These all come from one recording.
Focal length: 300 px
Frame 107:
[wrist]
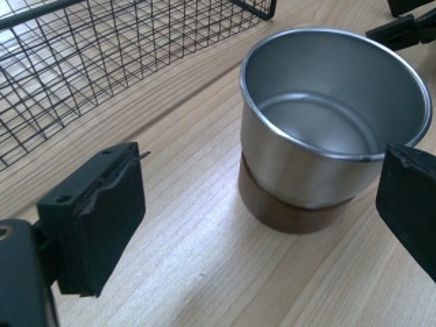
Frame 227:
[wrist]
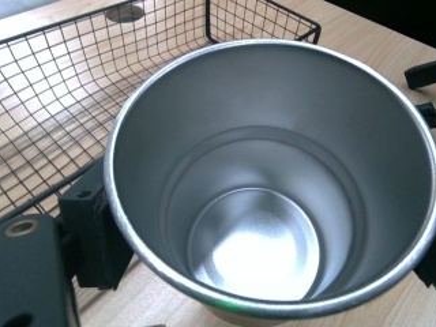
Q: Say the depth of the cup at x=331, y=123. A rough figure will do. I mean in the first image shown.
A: 6 in.
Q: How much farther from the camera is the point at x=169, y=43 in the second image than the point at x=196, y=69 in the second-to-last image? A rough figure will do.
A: 5 in.
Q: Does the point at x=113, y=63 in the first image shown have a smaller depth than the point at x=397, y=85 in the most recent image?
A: Yes.
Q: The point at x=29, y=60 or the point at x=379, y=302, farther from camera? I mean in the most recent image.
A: The point at x=29, y=60.
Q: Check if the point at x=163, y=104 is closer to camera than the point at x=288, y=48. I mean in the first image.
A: No.
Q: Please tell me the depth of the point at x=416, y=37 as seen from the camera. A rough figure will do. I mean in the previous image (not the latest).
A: 9 in.
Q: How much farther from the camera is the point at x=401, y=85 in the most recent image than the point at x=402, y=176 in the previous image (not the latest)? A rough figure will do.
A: 10 in.
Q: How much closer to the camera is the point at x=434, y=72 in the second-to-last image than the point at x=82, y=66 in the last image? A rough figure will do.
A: 3 in.
